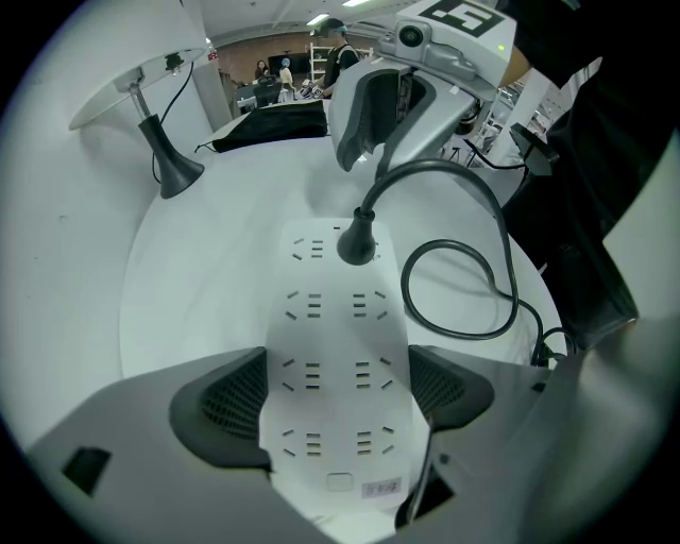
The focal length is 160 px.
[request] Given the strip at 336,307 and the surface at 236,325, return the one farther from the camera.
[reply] Of the two, the strip at 336,307 and the surface at 236,325, the farther is the surface at 236,325.
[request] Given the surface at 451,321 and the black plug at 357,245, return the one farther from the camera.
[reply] Of the two, the surface at 451,321 and the black plug at 357,245, the farther is the surface at 451,321.
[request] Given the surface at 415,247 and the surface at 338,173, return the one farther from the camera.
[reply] Of the two, the surface at 415,247 and the surface at 338,173, the farther is the surface at 338,173.
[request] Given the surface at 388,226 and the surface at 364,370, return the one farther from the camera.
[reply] Of the two, the surface at 388,226 and the surface at 364,370, the farther is the surface at 388,226.
